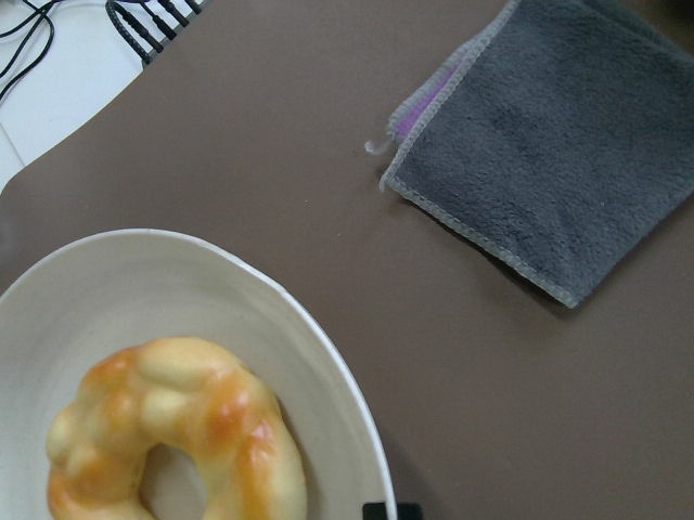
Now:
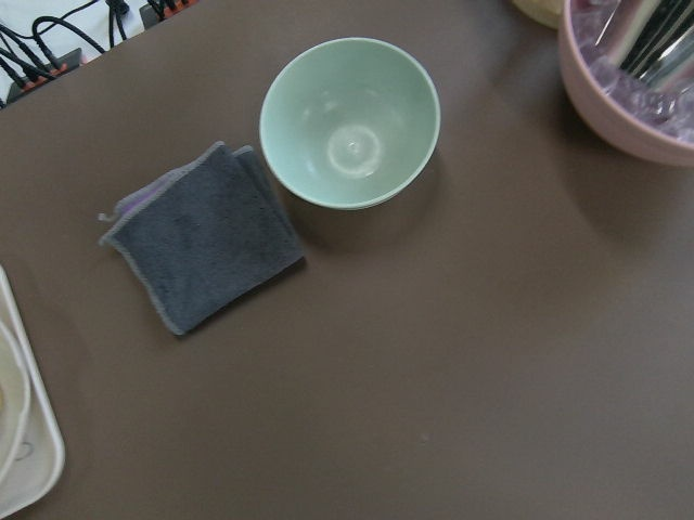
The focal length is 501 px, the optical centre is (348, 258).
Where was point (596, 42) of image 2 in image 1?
out of view
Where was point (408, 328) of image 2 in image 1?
out of view
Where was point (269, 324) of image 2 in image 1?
out of view
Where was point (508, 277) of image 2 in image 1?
out of view
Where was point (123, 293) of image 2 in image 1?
[430, 262]
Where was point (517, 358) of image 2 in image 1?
out of view
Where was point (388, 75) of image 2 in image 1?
out of view
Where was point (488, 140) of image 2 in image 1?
out of view
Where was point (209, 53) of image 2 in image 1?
out of view
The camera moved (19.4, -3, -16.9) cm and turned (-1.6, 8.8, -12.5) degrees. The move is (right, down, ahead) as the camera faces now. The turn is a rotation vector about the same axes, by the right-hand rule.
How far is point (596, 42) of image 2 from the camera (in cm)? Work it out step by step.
Same point in image 1: out of view, so can't triangulate
Depth ≈ 35.5 cm
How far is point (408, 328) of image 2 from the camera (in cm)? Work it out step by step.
Same point in image 1: out of view, so can't triangulate
Depth ≈ 39.2 cm
